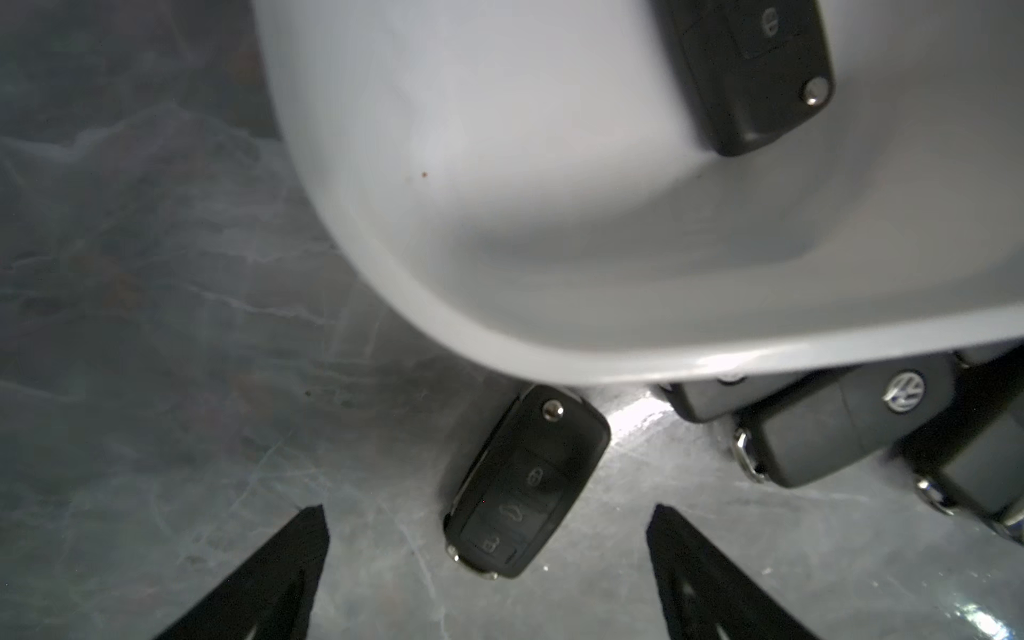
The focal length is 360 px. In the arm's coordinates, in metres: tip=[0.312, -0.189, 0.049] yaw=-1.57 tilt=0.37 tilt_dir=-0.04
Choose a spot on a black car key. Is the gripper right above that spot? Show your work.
Black car key: pixel (528, 476)
Where the gripper would land: (494, 480)
Offset right in the picture ≈ 0.011 m
Offset up in the picture ≈ 0.001 m
Picture right, in the arm's axes = (cos(yaw), sin(yaw)) = (cos(-1.57), sin(-1.57)) = (0.001, -1.000)
Picture up, in the arm's axes = (-sin(yaw), cos(yaw)) = (1.000, 0.001)
Move = offset right * picture right + offset up * picture up = 0.011 * (0.001, -1.000) + 0.001 * (1.000, 0.001) = (0.001, -0.011) m
New position = tip + move = (0.312, -0.189) + (0.001, -0.011) = (0.313, -0.200) m
Distance to move = sqrt(0.001^2 + (-0.011)^2) = 0.011 m
Lined up (within 0.02 m)? 0.011 < 0.02, so yes
